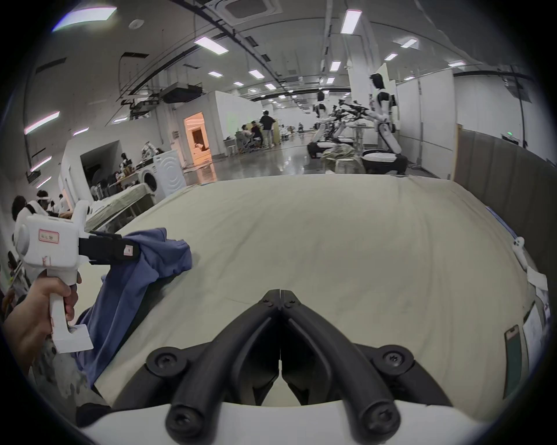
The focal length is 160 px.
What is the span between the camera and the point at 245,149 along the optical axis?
6.61 m

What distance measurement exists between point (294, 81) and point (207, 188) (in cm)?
847.4

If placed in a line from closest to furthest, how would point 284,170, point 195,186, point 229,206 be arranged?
point 229,206
point 195,186
point 284,170

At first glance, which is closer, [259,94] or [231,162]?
[231,162]

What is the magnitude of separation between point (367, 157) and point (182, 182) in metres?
3.12

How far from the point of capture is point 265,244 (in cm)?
41.5

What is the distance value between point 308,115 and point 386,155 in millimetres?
5906

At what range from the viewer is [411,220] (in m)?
0.41

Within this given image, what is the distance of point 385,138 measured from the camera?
1.90 meters

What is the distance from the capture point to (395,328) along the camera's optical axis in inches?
7.08

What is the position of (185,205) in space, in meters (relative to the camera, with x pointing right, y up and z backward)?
(-0.488, 0.089, -0.778)

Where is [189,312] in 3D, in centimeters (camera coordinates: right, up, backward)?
(-17.1, -17.3, -25.9)

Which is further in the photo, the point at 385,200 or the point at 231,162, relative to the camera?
the point at 231,162

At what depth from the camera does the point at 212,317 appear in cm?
25.1

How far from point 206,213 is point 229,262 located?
34.8 centimetres

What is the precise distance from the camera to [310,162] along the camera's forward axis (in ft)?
11.48

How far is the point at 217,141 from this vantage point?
6.59 m

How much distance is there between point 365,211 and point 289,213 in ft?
0.83

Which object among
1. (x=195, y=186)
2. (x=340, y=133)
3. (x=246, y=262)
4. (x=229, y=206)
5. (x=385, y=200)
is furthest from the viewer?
(x=340, y=133)

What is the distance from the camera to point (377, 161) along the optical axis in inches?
76.71

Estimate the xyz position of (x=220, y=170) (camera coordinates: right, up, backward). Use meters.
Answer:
(-1.606, 1.453, -4.294)

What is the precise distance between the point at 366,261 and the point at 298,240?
0.567 ft

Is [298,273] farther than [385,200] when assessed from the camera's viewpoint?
No
